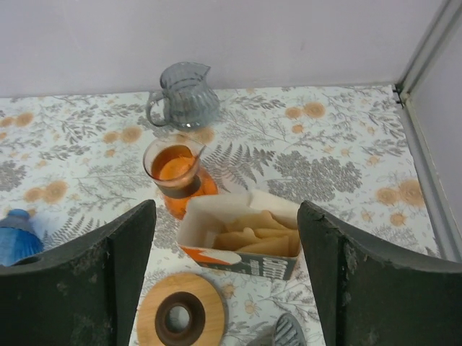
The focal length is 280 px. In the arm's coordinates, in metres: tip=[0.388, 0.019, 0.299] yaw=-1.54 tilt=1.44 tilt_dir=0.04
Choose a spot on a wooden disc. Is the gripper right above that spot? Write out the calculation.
Wooden disc: pixel (188, 282)
Going straight down, the gripper lands at: (247, 293)
Gap right in the image ≈ -0.083 m
Gap up in the image ≈ 0.015 m
Image right, in the arm's axes = (cos(yaw), sin(yaw)) = (cos(-1.54), sin(-1.54)) = (0.031, -1.000)
Image up, in the arm's axes = (-sin(yaw), cos(yaw)) = (1.000, 0.031)
Move = gap right · image right + gap up · image up = -0.083 · (0.031, -1.000) + 0.015 · (1.000, 0.031) = (0.012, 0.083) m
Goal = tip + move = (0.388, 0.019) + (0.012, 0.083) = (0.400, 0.102) m
Distance to move = √(0.012² + 0.083²) = 0.084 m
Lined up (within 0.02 m)? 0.084 ≥ 0.02, so no
